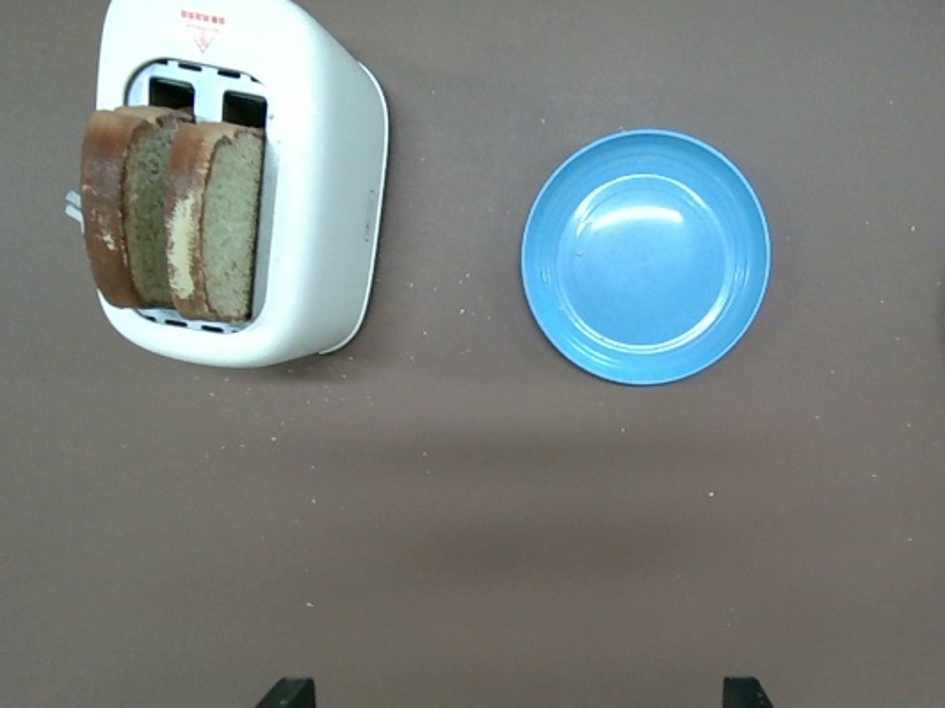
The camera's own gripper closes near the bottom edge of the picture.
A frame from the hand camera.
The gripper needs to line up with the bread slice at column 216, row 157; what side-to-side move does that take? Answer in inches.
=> 6.5 inches to the left
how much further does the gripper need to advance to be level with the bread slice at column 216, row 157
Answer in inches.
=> around 7.7 inches
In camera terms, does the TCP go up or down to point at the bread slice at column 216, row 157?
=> up
